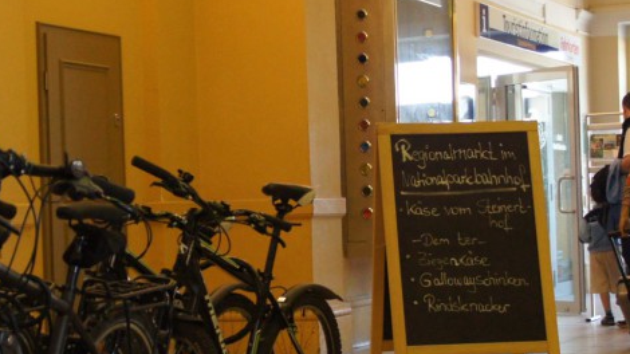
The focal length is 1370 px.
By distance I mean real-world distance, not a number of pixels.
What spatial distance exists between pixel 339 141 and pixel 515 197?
3416mm

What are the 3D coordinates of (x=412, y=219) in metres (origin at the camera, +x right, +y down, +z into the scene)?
(0.37, 0.16, 5.34)

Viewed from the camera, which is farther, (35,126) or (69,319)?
(35,126)

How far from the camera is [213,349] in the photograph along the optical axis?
12.4 ft

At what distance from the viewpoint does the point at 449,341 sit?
524 cm

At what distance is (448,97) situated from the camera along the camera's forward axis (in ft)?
33.9

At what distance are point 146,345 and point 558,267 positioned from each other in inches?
332

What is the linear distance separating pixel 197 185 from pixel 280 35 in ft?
3.39

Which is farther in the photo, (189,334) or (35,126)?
(35,126)

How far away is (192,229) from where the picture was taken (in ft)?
13.0

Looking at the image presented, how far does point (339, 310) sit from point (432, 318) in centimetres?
309

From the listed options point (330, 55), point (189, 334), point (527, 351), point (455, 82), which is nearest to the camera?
point (189, 334)

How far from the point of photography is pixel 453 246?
17.5 ft

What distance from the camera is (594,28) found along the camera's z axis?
51.6ft

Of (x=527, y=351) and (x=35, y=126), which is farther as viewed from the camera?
(x=35, y=126)

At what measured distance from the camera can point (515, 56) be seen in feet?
41.2

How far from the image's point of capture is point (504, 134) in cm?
550

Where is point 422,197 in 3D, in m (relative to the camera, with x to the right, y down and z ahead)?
(0.42, 0.08, 5.37)

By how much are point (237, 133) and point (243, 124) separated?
0.21 feet

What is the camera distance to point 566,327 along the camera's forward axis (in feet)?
33.0

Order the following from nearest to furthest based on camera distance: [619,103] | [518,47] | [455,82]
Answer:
[455,82] → [518,47] → [619,103]

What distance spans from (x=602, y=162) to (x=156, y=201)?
5.40 m

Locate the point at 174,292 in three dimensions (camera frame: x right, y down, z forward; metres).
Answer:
(-0.39, 0.32, 3.76)
